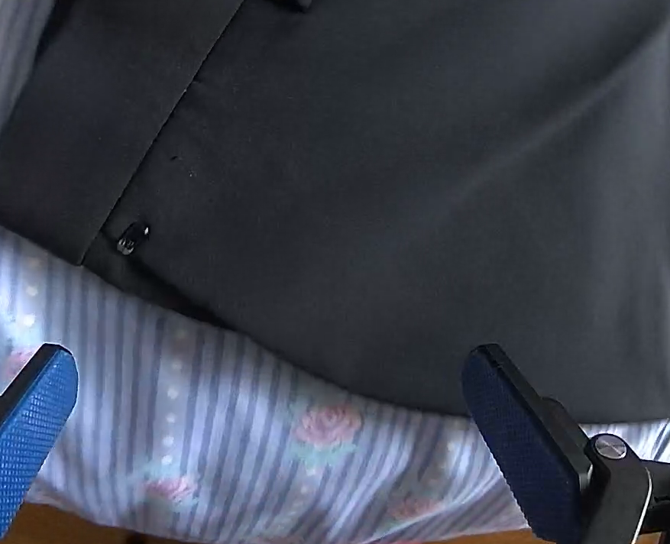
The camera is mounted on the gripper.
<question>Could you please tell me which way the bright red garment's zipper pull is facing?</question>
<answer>The garment is actually black or dark grey rather than bright red, and its small dark pull or clasp sits near the lower left edge, though its facing is hard to tell.</answer>
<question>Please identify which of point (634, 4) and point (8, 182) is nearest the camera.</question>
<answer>Point (8, 182)</answer>
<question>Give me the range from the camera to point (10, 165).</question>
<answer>0.104 meters</answer>
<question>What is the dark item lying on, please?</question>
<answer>It is lying on a striped fabric with a pattern of pink roses.</answer>
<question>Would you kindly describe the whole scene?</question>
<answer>A piece of smooth, dark clothing with a seamed band fills most of the view, lying over a pale cloth with stripes and flowers. Two gripper fingers with blue textured pads reach in from the lower left and lower right. A little brown surface shows along the bottom edge.</answer>
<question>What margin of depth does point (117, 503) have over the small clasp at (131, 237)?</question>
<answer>0.035 meters</answer>
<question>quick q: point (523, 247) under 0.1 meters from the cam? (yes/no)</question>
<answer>No</answer>
